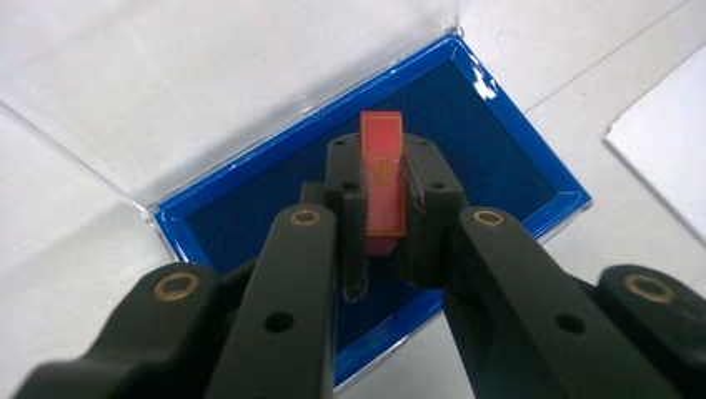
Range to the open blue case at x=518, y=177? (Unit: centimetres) I'd say 13.1 centimetres.
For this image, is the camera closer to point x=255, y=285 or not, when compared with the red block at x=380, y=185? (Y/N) Y.
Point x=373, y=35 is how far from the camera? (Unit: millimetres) I'd say 159 millimetres.
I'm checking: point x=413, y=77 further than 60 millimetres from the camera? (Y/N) Y.
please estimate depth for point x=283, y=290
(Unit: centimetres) 6.0 centimetres from the camera.
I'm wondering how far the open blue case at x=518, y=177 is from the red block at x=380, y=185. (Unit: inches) approx 2.4 inches
